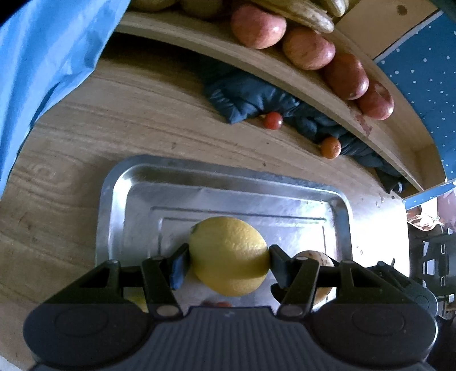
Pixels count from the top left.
<question>is the yellow lemon over 7.6 centimetres wide
Return a boolean.</question>
<answer>false</answer>
<question>Compare the depth of the yellow lemon and the metal tray; which is closer to the camera?</question>
<answer>yellow lemon</answer>
<question>Say how far the yellow lemon seen at (229, 255) is from the metal tray seen at (137, 188). Give it in cm.</question>
<answer>11.0</answer>
